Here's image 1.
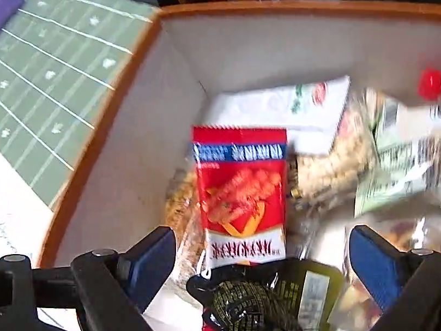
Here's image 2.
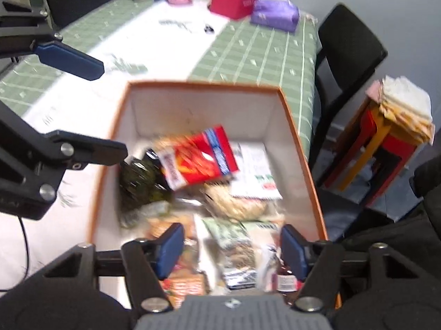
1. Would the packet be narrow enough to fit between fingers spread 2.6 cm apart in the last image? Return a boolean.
false
